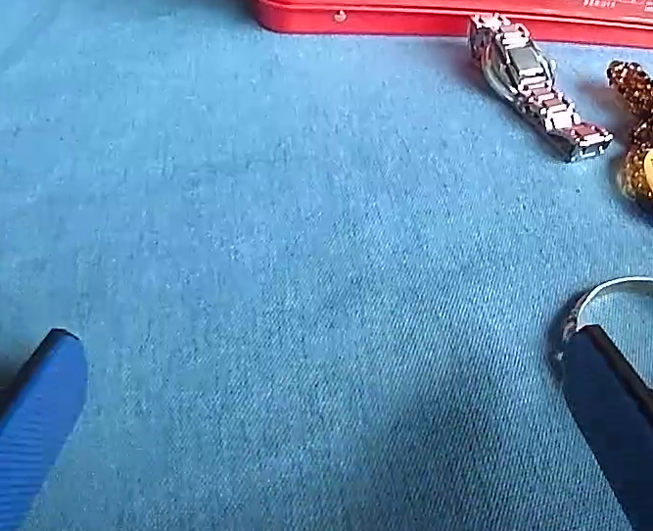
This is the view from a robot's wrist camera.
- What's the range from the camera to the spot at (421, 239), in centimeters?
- approx. 16.1 cm
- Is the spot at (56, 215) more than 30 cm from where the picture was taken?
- no
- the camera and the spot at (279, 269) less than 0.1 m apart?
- no
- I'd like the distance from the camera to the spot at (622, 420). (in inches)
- approx. 3.5 in
